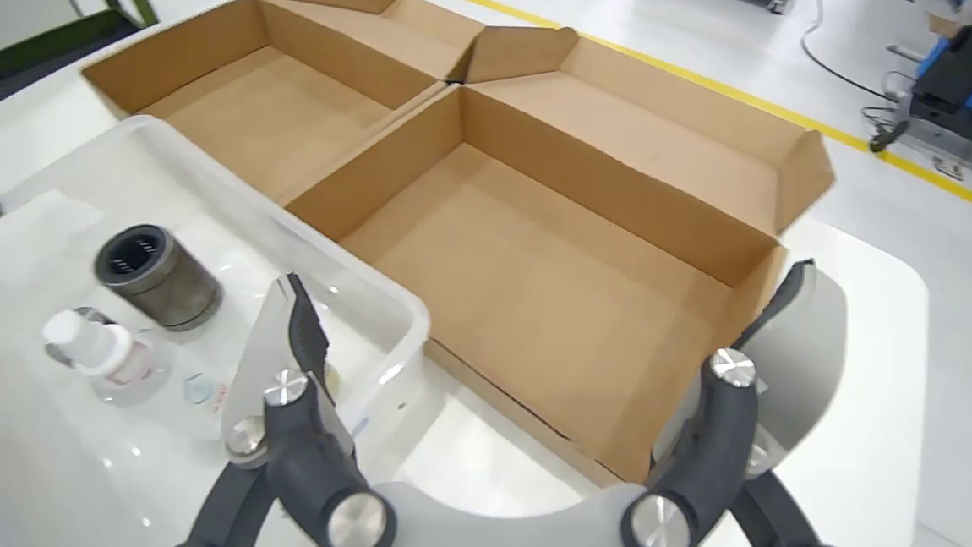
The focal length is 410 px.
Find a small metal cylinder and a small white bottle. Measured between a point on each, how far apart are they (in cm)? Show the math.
Small metal cylinder: at (144, 265), depth: about 25.3 cm
Small white bottle: at (129, 368), depth: about 27.3 cm
Offset across the image: about 8.2 cm
Depth offset = 27.3 - 25.3 = 2.0 cm
Total distance = sqrt(offset across the image^2 + depth offset^2) = sqrt(8.2^2 + 2.0^2) = 8.4 cm
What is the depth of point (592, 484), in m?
0.257
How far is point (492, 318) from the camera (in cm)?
32.7
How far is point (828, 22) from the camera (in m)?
2.360
